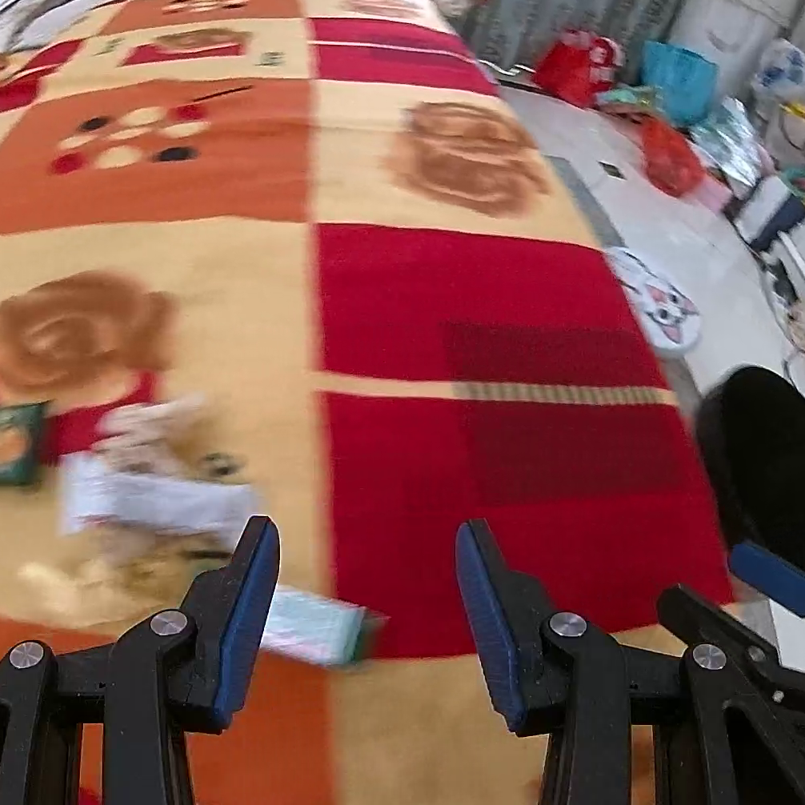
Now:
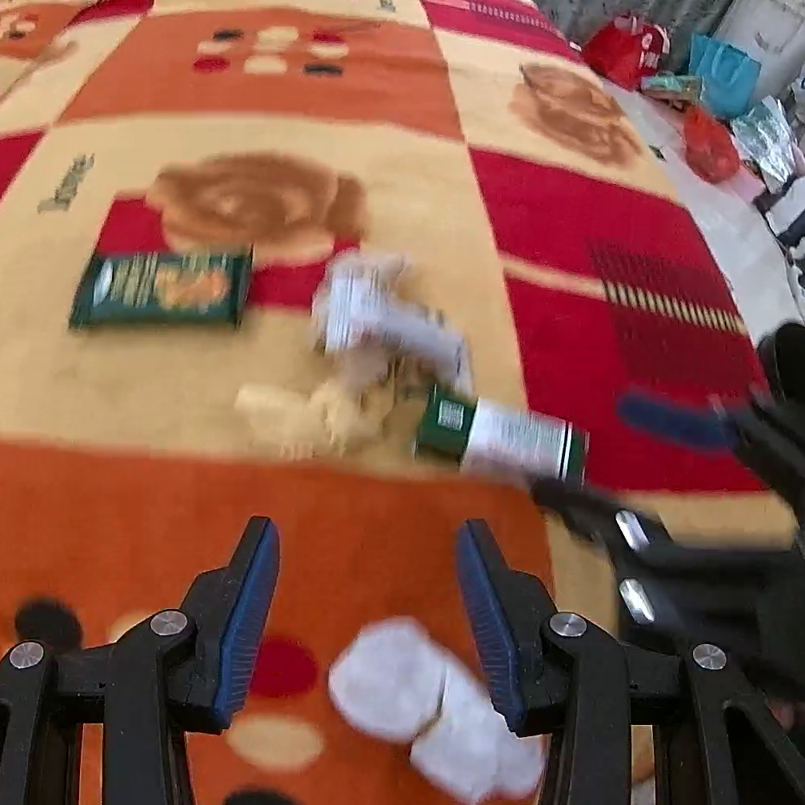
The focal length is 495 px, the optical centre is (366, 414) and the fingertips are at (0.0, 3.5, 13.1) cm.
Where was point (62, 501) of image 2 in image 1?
out of view
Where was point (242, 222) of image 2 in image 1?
[55, 361]
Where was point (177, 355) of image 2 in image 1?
out of view
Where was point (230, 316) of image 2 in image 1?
[23, 479]
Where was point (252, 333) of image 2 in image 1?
[49, 493]
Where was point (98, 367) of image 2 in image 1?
out of view
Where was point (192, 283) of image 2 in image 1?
out of view
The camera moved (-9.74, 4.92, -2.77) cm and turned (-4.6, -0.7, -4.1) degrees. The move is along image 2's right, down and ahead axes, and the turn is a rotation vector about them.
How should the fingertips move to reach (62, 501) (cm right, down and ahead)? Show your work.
Match in image 1: out of view, so can't triangulate
Depth by eye ≈ 18.5 cm
Right of the camera ≈ -13.3 cm
Down from the camera ≈ 3.8 cm
From the fingertips = (right, down, depth) − fingertips = (-13.3, 3.8, 18.5) − (0.0, 3.5, 13.1) = (-13.3, 0.3, 5.4) cm
Between the fingers? no
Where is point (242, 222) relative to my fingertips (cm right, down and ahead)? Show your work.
Match in image 1: (55, 361)
Lens distortion: too large to triangulate
Depth by eye ≈ 26.1 cm
Right of the camera ≈ -7.0 cm
Down from the camera ≈ -11.0 cm
From the fingertips = (right, down, depth) − fingertips = (-7.0, -11.0, 26.1) − (0.0, 3.5, 13.1) = (-7.0, -14.5, 13.0) cm
Between the fingers? no
